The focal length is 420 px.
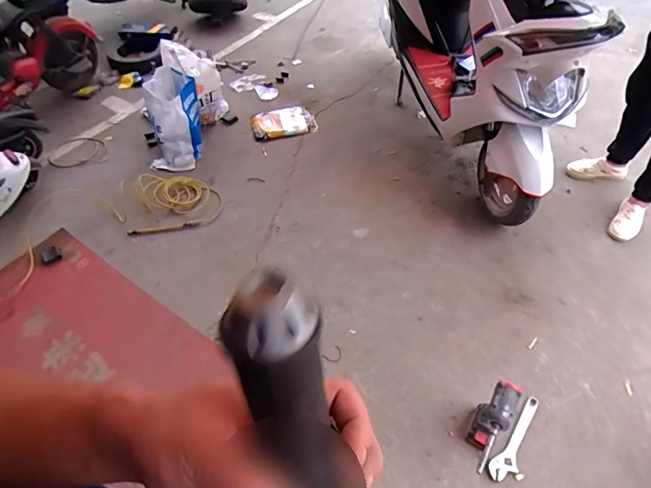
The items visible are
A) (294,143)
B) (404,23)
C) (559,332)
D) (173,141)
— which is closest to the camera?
(559,332)

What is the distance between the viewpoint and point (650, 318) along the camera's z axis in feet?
4.450

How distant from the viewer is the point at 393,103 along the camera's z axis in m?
1.930

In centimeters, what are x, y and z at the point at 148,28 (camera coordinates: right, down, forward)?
(-69.4, -84.8, 166.7)

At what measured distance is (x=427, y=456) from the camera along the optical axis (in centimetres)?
120.9

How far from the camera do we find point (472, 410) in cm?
126.2

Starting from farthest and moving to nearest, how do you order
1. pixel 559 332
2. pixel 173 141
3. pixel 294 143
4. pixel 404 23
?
pixel 294 143
pixel 173 141
pixel 404 23
pixel 559 332

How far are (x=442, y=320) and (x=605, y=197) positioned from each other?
790 mm

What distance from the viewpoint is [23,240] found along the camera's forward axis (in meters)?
1.463

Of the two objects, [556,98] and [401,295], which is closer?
[556,98]

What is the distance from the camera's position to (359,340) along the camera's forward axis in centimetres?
143.0

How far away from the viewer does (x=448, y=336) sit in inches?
54.97

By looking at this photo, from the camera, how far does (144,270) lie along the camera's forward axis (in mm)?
1573

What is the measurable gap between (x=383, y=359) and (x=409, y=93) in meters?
1.173

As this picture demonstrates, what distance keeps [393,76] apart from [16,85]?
4.996 feet

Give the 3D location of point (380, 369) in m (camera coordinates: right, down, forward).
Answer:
(0.176, 0.404, 1.372)

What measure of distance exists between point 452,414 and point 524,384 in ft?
0.791

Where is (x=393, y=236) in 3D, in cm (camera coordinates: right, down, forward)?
(25.8, -2.9, 161.8)

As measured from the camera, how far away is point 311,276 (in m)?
1.558

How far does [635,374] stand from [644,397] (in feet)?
0.216

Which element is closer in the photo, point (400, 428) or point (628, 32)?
point (400, 428)

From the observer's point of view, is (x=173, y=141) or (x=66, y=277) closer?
(x=66, y=277)

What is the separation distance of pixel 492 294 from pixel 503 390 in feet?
1.425
